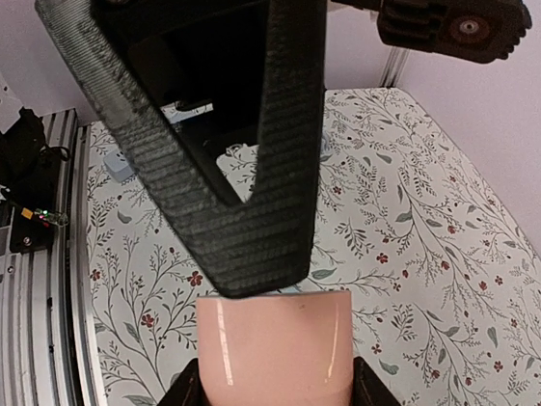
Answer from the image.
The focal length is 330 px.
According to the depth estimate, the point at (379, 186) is 20.3in from the camera.
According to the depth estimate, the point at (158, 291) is 14.4in from the camera.
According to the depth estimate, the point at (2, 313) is 12.0in from the camera.
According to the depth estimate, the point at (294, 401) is 2.8in from the camera.
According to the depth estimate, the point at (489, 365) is 13.4in from the camera.
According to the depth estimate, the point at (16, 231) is 14.5in from the camera.
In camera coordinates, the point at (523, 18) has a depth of 2.9in.
